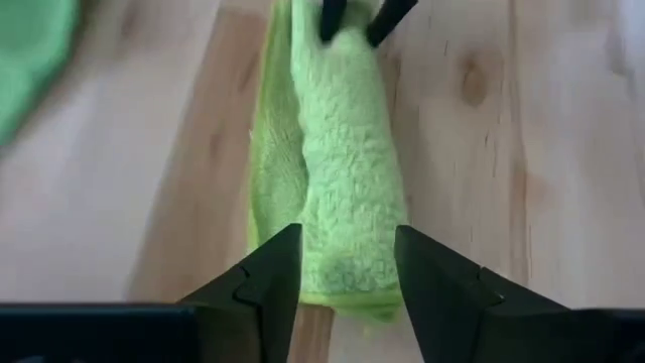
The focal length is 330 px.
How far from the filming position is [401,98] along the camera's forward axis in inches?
6.88

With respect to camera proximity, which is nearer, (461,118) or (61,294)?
(61,294)

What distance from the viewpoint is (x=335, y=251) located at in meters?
0.121

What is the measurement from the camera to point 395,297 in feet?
0.381

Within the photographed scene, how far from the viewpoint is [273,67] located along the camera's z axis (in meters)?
0.161

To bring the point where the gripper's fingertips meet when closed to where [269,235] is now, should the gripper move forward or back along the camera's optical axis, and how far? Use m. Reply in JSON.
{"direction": "forward", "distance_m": 0.030}

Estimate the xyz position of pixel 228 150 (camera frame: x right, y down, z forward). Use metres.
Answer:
(-0.044, -0.015, 0.149)

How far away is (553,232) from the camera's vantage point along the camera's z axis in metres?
0.171

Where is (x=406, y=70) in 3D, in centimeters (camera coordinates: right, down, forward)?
(4.5, -6.3, 18.0)

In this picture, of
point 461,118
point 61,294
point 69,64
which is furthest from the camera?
point 461,118

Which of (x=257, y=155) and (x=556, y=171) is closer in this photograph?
(x=257, y=155)

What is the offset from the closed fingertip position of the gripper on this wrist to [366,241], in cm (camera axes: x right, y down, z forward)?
(0.5, 0.2, 1.2)

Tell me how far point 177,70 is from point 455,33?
0.157 metres

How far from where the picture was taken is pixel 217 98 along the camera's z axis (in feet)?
0.508

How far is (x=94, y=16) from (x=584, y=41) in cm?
28.7

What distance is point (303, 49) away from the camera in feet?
0.474

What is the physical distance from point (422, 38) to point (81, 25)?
175 mm

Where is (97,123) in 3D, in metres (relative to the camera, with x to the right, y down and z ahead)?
(-0.100, -0.027, 0.141)

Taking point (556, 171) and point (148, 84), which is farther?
point (556, 171)

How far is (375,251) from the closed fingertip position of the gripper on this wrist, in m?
0.015

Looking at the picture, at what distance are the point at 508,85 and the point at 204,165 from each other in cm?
17.6

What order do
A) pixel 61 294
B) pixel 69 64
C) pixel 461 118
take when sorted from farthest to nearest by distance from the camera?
pixel 461 118
pixel 69 64
pixel 61 294

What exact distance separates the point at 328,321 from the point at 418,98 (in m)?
0.122

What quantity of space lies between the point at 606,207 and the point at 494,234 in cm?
7.6

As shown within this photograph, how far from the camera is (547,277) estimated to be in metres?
0.163

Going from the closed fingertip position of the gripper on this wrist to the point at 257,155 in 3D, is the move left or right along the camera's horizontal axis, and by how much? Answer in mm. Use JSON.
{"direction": "left", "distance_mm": 41}

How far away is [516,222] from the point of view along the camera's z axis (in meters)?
0.168
